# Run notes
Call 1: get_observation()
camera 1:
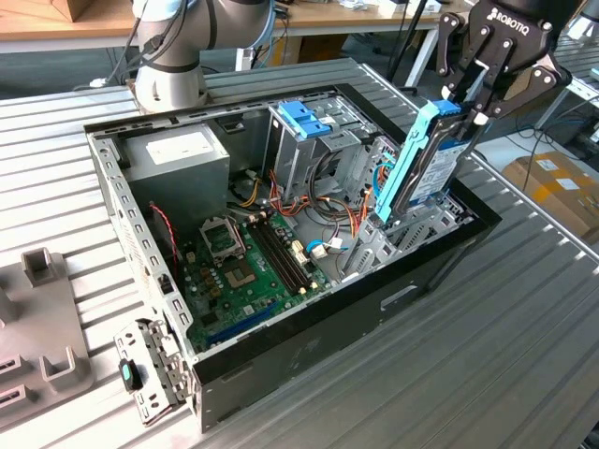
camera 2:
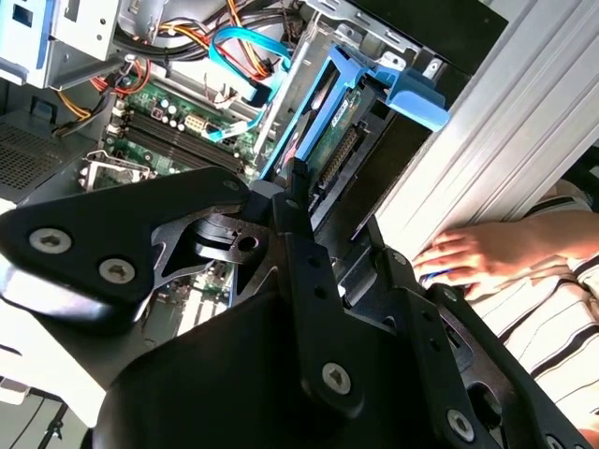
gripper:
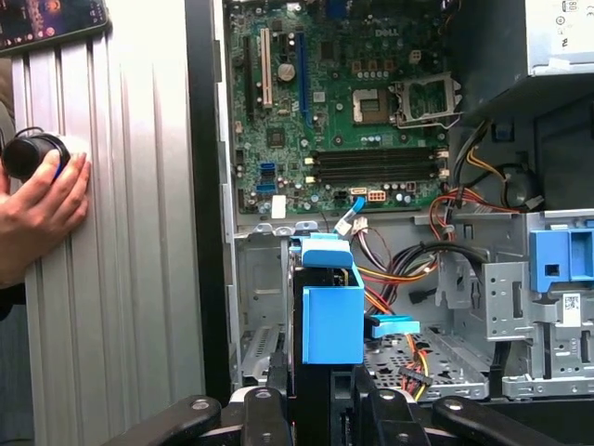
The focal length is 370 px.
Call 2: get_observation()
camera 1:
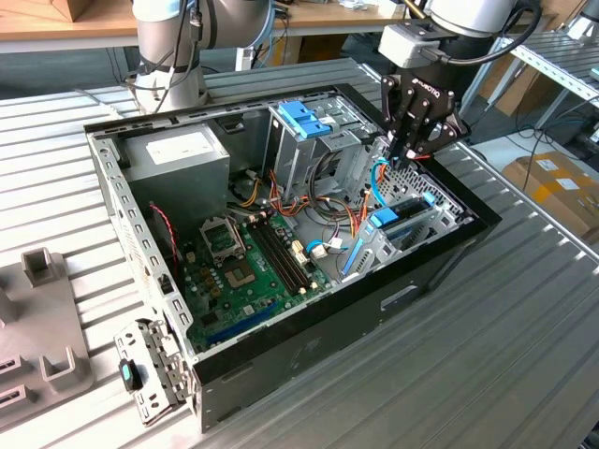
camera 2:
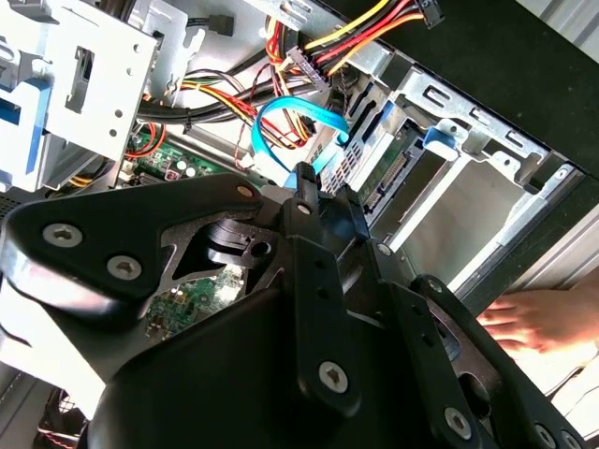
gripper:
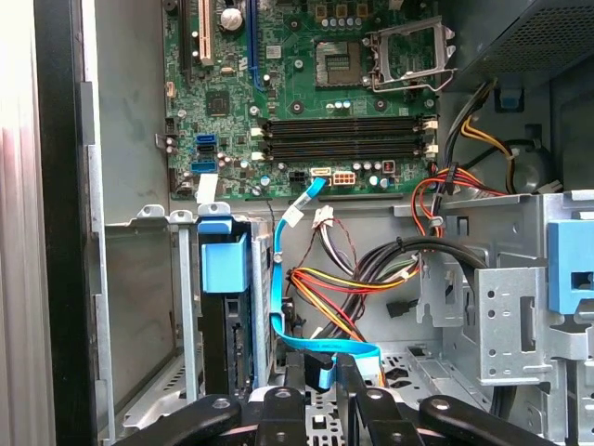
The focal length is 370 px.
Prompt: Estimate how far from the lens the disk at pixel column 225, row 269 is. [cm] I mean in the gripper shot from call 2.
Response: 19.5 cm.

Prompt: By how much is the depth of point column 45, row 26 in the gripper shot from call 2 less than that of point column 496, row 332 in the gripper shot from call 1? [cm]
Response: 10.4 cm.

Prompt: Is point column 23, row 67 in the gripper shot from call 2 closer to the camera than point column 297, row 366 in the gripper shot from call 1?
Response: Nope.

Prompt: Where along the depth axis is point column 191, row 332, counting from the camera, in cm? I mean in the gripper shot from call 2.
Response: 20.0 cm.

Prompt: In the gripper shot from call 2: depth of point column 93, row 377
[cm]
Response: 18.6 cm.

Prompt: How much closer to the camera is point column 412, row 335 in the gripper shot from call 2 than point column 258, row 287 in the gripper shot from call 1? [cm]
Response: 9.6 cm.

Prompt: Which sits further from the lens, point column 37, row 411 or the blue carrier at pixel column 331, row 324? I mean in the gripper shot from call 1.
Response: Point column 37, row 411.

